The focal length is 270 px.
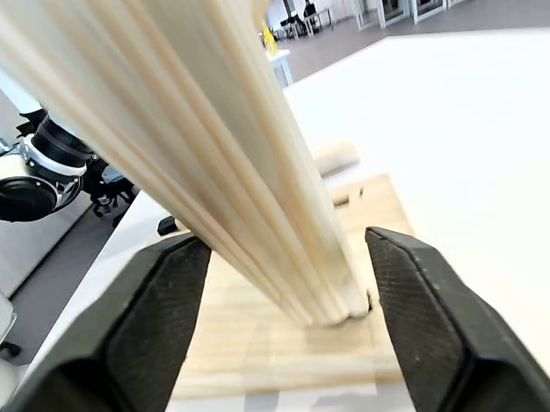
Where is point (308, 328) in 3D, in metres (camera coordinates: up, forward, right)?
(-0.069, 0.147, 0.019)

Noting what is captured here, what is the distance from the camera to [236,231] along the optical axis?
8.3cm

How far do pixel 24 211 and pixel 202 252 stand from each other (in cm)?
36.7

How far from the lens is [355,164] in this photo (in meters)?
0.277

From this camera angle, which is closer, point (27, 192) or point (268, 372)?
point (268, 372)

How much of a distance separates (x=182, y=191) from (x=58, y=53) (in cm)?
4.0

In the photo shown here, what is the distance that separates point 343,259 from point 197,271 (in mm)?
53

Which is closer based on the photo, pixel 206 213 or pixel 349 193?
pixel 206 213

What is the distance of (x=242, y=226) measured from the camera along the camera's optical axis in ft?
0.268

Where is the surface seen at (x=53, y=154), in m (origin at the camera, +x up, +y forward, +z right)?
(0.060, 0.324, -0.258)

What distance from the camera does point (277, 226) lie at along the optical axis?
0.083 meters

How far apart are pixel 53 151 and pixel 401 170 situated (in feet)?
1.253

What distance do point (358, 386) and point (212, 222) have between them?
0.344 ft

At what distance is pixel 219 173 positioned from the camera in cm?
7.3

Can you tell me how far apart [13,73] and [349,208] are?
20.3cm

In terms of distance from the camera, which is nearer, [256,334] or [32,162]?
[256,334]

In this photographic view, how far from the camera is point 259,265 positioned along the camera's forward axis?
9.3cm

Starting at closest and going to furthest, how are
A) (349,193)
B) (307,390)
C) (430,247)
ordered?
(430,247) < (307,390) < (349,193)

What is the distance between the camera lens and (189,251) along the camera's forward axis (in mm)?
77

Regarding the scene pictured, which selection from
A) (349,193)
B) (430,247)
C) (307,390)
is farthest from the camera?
(349,193)

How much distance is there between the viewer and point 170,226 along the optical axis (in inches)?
11.75

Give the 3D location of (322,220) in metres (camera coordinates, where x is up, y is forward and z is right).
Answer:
(-0.005, 0.089, 0.016)

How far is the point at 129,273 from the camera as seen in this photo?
67 millimetres
